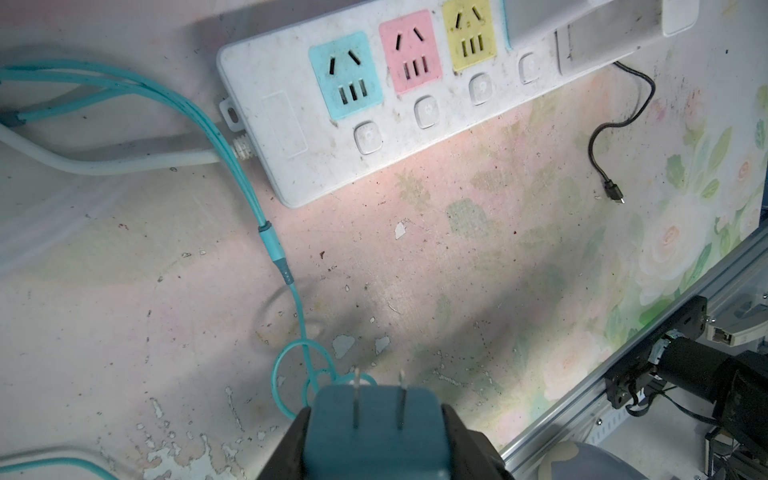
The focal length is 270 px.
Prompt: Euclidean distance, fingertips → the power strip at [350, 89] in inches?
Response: 5.7 in

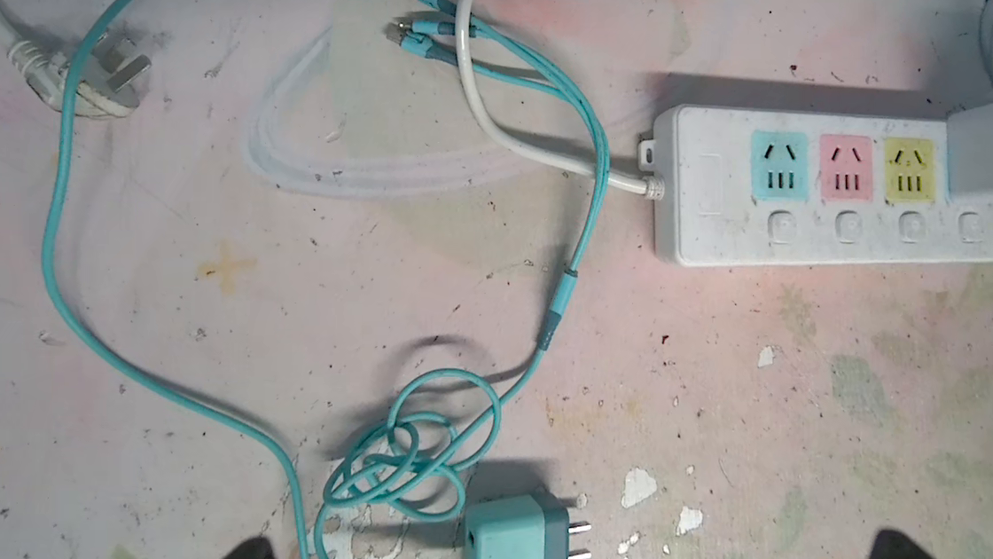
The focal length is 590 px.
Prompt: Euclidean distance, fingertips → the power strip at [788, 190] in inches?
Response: 9.9 in

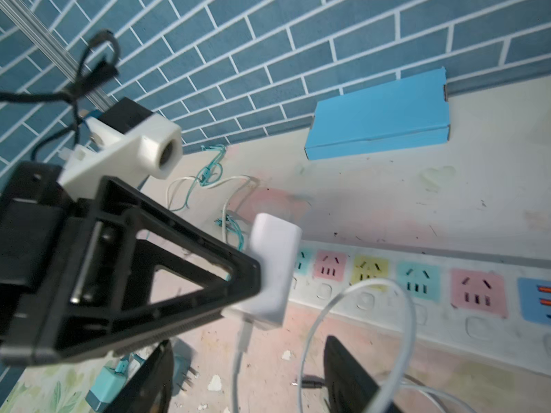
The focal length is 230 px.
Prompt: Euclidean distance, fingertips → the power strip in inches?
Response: 9.1 in

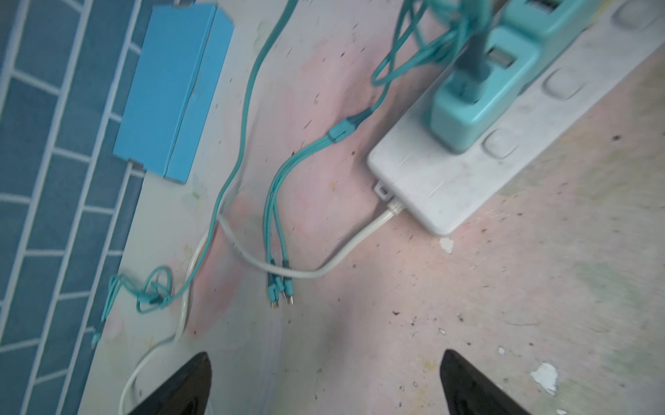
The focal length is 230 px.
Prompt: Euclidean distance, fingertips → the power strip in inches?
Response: 4.8 in

